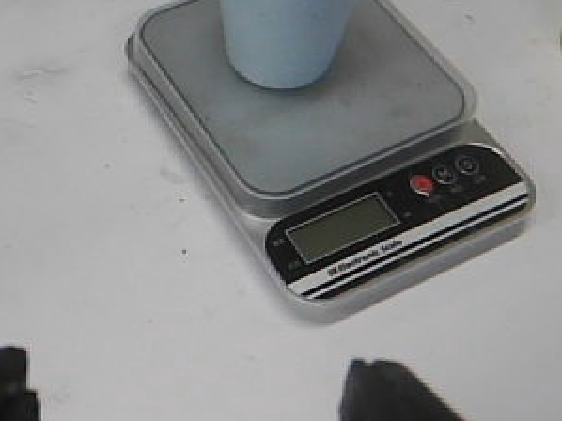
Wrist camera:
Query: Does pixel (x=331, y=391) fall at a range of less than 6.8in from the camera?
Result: No.
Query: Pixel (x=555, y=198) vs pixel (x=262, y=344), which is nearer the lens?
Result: pixel (x=262, y=344)
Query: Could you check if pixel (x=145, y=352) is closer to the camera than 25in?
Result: Yes.
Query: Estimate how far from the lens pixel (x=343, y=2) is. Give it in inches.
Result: 16.9
